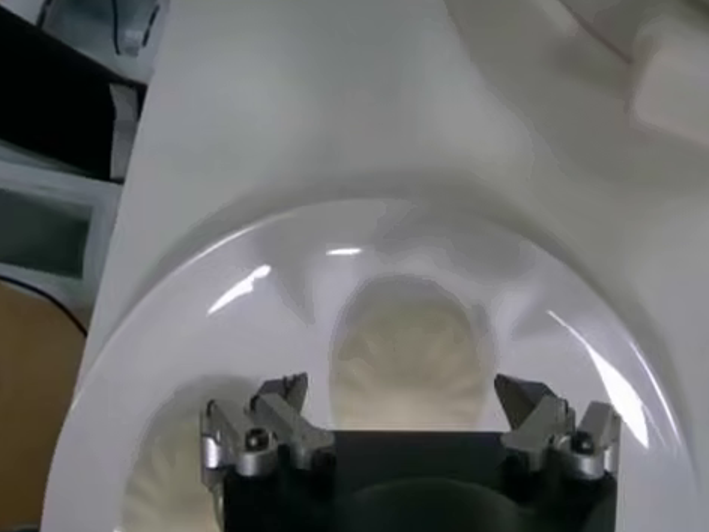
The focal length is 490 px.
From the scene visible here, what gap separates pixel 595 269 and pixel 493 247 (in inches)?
2.73

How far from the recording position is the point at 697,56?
0.138 m

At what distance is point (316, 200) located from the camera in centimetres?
28.3

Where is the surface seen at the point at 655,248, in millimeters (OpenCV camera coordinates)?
(170, -10, 268)

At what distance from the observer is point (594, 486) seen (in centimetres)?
13.8

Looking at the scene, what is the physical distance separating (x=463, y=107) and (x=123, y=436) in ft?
0.846

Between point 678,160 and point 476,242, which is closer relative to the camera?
point 476,242

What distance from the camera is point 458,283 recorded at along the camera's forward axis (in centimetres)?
25.5

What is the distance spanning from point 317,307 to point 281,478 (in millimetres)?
128

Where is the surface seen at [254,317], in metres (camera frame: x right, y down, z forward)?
(-0.053, 0.028, 0.265)

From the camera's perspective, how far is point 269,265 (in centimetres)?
25.9

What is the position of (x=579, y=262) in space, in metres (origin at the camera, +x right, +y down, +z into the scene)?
(0.126, -0.002, 0.270)

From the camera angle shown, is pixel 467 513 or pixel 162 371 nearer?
pixel 467 513

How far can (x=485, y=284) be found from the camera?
25.2 centimetres

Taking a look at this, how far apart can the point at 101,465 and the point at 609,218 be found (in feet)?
0.993

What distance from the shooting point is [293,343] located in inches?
10.49

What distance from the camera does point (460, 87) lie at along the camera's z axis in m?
0.285

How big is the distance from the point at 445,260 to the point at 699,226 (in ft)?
0.493

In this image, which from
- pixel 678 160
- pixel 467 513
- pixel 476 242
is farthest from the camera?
pixel 678 160

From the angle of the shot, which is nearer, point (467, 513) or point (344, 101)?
point (467, 513)

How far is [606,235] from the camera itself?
0.270m

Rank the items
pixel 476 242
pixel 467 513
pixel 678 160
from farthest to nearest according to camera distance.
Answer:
1. pixel 678 160
2. pixel 476 242
3. pixel 467 513

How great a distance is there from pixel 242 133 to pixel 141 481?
0.622 ft
